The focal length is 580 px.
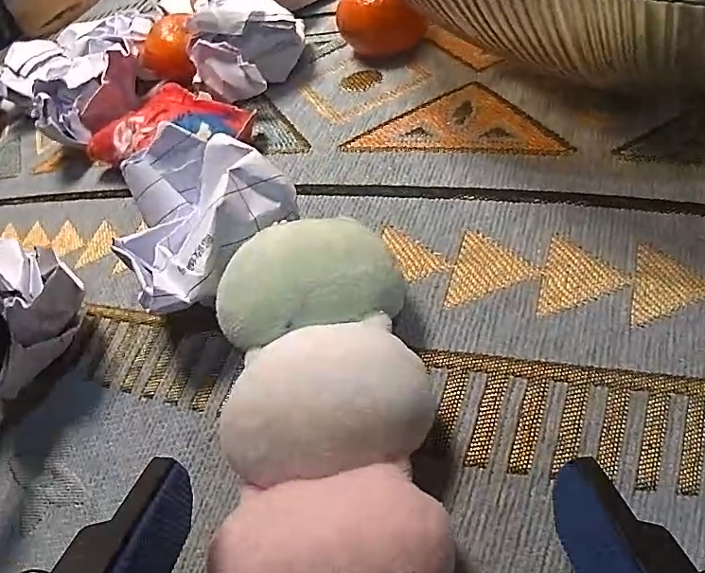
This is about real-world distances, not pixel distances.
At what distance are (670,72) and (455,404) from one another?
0.345 ft

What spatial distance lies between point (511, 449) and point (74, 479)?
0.136m

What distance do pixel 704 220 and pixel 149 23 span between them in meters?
0.288

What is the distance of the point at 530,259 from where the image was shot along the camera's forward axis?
0.163 metres

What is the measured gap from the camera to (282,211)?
0.181 metres

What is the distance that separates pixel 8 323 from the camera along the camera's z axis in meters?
0.161

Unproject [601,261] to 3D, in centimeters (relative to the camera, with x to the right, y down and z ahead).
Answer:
(7.1, -0.7, 15.5)

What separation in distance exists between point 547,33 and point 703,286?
3.17 inches

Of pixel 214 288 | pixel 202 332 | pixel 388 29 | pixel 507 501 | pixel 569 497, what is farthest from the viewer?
pixel 388 29

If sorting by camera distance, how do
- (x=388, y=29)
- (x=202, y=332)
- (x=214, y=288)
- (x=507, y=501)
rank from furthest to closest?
1. (x=388, y=29)
2. (x=202, y=332)
3. (x=214, y=288)
4. (x=507, y=501)

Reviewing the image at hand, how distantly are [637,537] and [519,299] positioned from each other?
0.088m

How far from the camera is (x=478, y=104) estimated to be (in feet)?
0.689

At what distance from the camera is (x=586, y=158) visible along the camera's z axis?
17.9 cm

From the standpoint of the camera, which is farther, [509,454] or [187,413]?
[187,413]

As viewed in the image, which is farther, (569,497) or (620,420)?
(620,420)

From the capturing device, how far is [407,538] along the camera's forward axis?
0.097 metres

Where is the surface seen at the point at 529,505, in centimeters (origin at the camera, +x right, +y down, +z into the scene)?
(4.1, 5.1, 12.5)

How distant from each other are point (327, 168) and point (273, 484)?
0.130 meters

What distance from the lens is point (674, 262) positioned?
5.83 inches

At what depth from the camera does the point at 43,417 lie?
7.41 inches

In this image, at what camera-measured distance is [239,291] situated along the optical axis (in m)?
0.148

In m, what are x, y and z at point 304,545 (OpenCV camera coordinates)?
(-0.009, 0.046, 0.098)

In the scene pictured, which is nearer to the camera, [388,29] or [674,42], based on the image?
[674,42]
